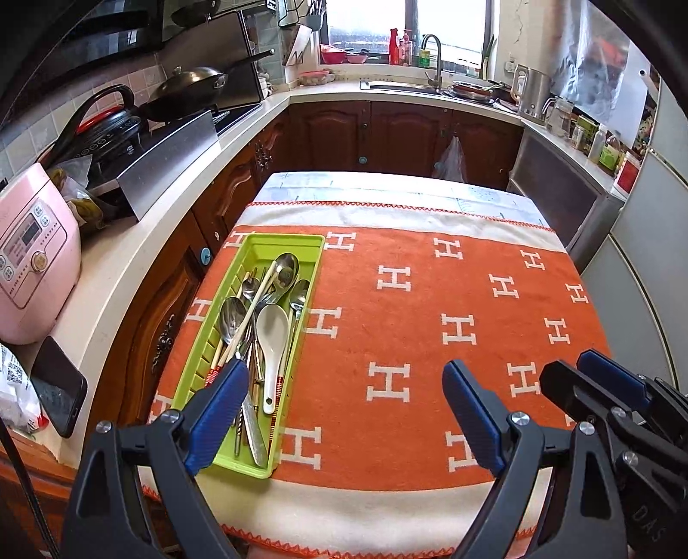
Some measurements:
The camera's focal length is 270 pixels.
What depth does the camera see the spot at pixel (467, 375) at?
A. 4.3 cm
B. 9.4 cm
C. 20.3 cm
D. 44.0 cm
B
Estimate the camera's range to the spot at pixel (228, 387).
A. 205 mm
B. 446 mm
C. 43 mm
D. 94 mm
D
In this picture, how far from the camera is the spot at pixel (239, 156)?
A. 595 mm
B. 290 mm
A
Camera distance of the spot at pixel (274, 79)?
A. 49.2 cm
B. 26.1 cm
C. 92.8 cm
C
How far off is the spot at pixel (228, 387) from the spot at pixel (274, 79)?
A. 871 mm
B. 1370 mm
B
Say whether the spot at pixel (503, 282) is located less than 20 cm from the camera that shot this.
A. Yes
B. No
B
